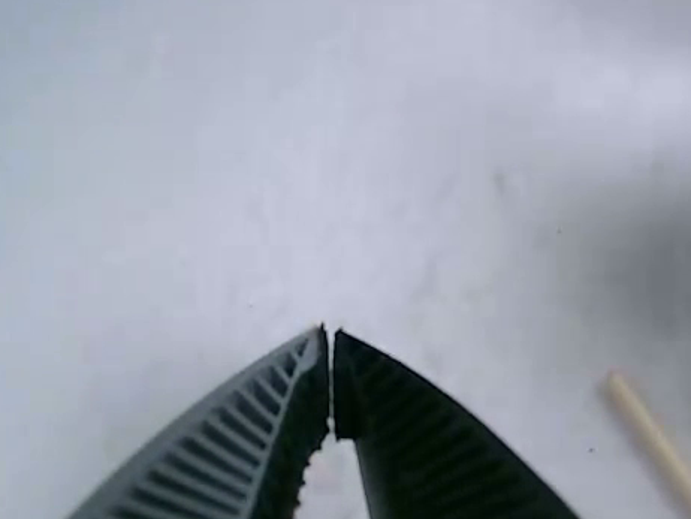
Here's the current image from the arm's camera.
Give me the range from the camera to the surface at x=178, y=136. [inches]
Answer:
11.5 in
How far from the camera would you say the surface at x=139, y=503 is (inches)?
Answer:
3.5 in
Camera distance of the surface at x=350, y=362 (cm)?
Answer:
12.8 cm
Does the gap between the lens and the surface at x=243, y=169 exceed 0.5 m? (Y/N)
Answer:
N
